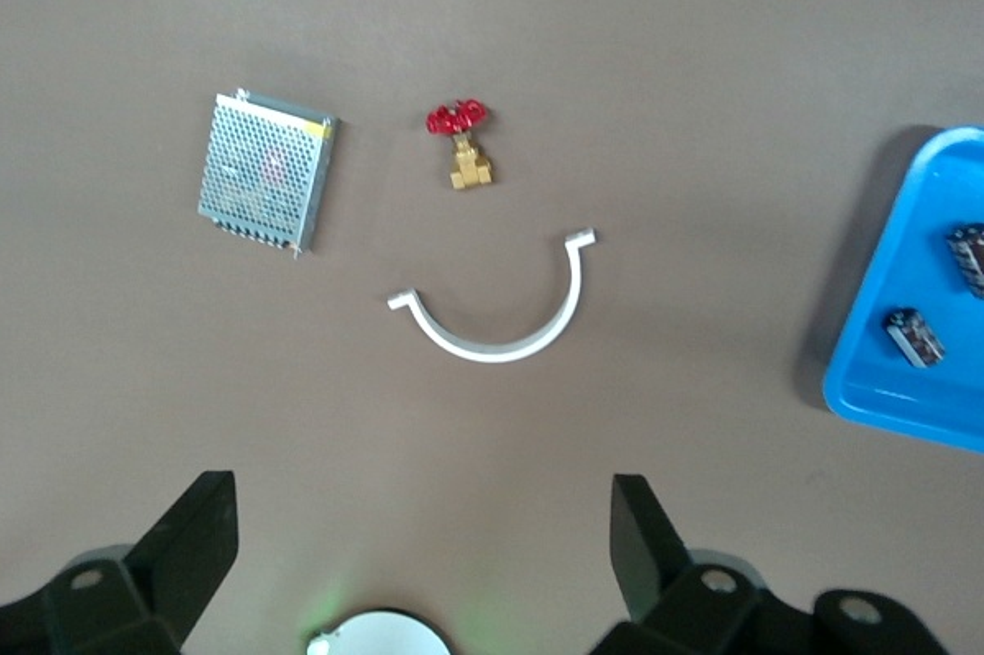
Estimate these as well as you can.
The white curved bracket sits 0.442 meters from the gripper's fingertips.
